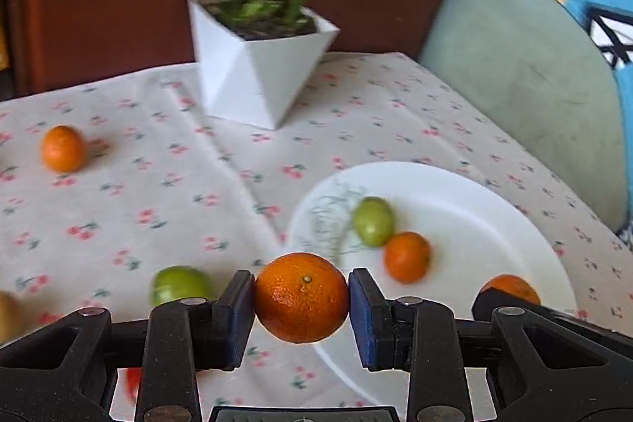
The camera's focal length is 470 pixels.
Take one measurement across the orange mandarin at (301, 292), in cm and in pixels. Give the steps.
True size ≈ 2.8 cm
Opposite edges: (301, 252), (301, 343)
Apparent size = 343 - 252 = 91 px
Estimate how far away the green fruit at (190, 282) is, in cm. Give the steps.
True size ≈ 3.1 cm
Opposite edges: (152, 288), (212, 280)
Apparent size = √((212 - 152)² + (288 - 280)²) = 61 px
Depth = focal length × true size / apparent size = 470 × 3.1 / 61 = 23.9 cm
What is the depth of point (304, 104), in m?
0.418
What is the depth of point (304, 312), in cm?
12.8
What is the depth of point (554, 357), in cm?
8.0
